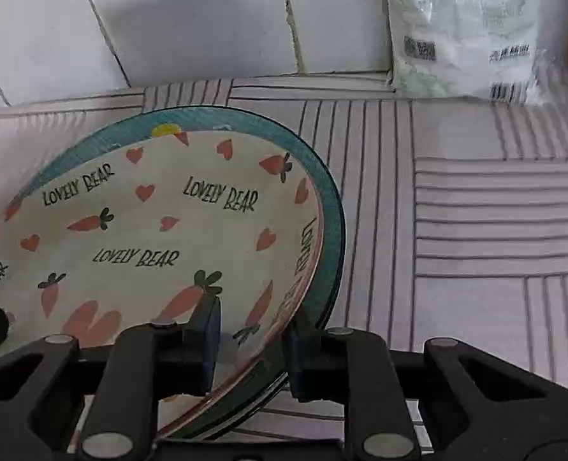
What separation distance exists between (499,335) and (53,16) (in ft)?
1.226

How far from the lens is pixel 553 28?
0.268m

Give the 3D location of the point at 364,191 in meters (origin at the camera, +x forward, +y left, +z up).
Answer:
(0.258, -0.044, 0.021)

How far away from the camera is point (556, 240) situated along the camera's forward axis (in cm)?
21.4

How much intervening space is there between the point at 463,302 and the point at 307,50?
0.211 meters

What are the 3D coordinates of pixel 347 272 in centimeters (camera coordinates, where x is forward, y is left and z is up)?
(22.9, -3.1, -2.0)

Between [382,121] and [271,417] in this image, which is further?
[382,121]

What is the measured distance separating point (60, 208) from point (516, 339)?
23.0cm

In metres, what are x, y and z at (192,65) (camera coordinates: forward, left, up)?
(0.348, 0.069, 0.127)

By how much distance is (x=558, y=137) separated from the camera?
251mm

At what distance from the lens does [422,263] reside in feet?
0.731

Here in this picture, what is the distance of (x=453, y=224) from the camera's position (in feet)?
0.764

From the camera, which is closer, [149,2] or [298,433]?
[298,433]

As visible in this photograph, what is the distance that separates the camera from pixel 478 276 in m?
0.212

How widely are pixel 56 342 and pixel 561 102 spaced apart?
313mm

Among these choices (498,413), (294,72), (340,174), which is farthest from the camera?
(294,72)

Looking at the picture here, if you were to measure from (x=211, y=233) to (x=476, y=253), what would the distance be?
127mm

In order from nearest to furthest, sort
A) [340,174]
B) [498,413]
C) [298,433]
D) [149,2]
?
[498,413], [298,433], [340,174], [149,2]

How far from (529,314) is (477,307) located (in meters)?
0.026

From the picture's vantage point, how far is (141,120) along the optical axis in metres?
0.240

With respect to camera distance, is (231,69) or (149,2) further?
(231,69)

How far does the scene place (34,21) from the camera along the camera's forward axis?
32.4 cm

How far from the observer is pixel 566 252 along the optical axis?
0.208 metres
